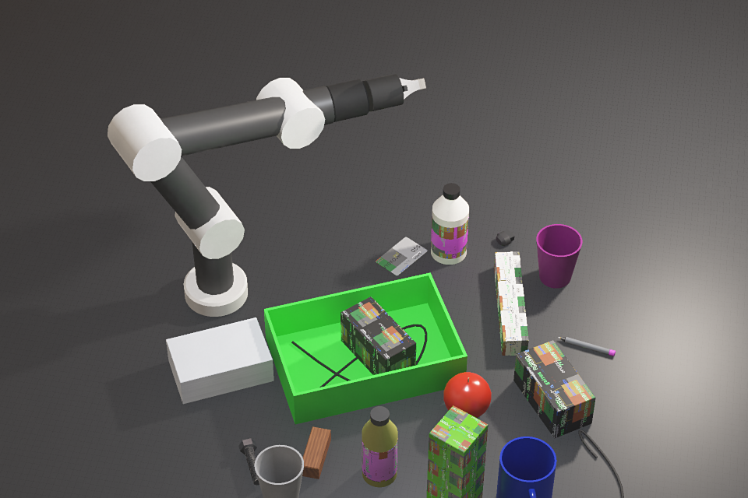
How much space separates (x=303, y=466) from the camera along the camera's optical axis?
2.650m

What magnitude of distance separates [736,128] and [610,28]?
38.4 centimetres

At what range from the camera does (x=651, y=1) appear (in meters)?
3.622

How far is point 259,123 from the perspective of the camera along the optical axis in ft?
9.251

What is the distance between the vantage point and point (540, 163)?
3268mm

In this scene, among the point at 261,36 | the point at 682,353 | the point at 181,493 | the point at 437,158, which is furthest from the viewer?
the point at 261,36

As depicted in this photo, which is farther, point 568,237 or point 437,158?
point 437,158

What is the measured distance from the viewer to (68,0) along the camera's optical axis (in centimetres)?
362.1

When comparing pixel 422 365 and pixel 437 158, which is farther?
pixel 437 158

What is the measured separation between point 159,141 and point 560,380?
76.6 centimetres

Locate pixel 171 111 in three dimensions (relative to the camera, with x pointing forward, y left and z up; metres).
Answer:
(3.371, 0.404, 0.274)

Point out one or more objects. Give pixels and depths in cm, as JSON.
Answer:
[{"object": "cup", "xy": [557, 254], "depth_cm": 305.6}, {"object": "bolt", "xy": [250, 455], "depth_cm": 275.4}]

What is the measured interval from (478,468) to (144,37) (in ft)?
4.504

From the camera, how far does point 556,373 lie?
2809mm

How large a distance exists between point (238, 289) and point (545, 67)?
880 mm

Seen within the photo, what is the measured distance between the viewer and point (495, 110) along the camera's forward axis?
3.374 meters

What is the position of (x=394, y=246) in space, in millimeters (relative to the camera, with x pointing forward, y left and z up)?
(3110, -38, 5)

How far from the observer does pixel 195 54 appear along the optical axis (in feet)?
11.466
